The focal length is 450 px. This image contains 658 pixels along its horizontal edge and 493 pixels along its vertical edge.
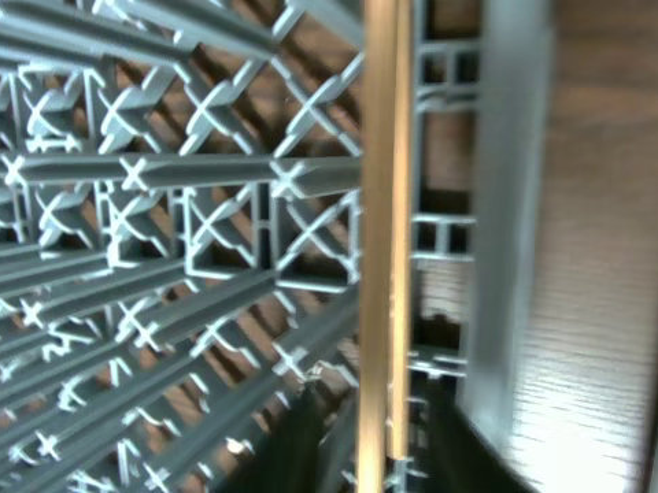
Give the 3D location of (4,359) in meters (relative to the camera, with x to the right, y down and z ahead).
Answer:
(-0.204, 0.071, 0.295)

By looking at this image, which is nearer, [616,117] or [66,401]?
[616,117]

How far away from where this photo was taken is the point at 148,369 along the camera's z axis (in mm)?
254

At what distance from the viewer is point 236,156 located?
18.6 cm

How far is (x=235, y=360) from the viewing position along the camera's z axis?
0.246m

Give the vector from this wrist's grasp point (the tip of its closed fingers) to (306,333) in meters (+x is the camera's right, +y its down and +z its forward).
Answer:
(-0.013, -0.007, 0.044)

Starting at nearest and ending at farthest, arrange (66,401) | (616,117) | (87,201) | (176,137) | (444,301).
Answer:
(616,117) < (444,301) < (176,137) < (87,201) < (66,401)

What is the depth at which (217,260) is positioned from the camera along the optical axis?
0.236 metres

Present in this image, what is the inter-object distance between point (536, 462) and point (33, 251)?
0.980ft

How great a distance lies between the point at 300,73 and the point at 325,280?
0.095 meters

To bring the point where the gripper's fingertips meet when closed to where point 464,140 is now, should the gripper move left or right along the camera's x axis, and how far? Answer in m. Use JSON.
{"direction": "right", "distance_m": 0.050}

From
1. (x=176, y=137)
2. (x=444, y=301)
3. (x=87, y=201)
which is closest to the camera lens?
(x=444, y=301)

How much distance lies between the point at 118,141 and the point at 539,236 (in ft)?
0.702

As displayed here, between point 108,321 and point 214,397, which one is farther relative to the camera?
point 108,321

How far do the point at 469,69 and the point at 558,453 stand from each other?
174 mm

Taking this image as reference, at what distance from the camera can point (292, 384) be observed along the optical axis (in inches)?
9.05

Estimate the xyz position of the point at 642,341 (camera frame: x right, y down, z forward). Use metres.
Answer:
(0.128, 0.039, 0.172)

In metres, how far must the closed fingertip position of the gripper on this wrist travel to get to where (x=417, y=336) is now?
0.116

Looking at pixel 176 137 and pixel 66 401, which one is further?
pixel 66 401

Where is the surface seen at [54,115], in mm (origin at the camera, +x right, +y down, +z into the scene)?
(-149, -71, 252)

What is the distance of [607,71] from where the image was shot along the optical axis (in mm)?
163

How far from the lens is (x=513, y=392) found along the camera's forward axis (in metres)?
0.196

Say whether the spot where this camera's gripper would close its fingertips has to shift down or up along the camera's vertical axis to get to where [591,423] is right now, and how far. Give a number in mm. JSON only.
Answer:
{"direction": "down", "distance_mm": 44}

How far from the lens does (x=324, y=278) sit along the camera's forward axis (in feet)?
0.692

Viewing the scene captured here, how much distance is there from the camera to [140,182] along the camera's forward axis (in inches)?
5.58

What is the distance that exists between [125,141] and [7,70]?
0.080 meters

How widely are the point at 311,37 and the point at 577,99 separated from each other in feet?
0.381
